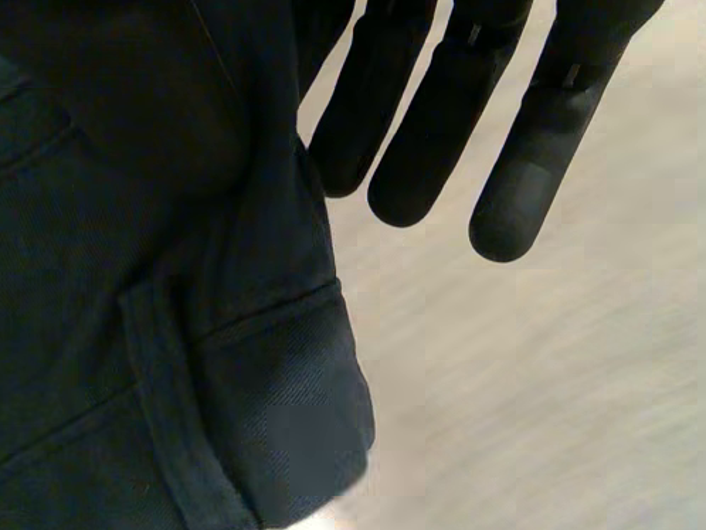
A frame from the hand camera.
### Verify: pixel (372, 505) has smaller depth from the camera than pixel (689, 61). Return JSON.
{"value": false}

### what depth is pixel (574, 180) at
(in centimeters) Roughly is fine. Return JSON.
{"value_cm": 54}

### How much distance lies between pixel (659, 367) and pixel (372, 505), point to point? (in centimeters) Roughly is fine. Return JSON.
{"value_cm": 32}

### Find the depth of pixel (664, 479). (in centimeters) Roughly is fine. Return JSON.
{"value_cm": 54}

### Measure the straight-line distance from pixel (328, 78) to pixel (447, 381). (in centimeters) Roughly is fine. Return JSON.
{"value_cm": 34}

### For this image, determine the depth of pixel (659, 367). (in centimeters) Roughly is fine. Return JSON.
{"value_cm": 53}

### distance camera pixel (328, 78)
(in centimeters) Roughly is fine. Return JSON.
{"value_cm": 59}

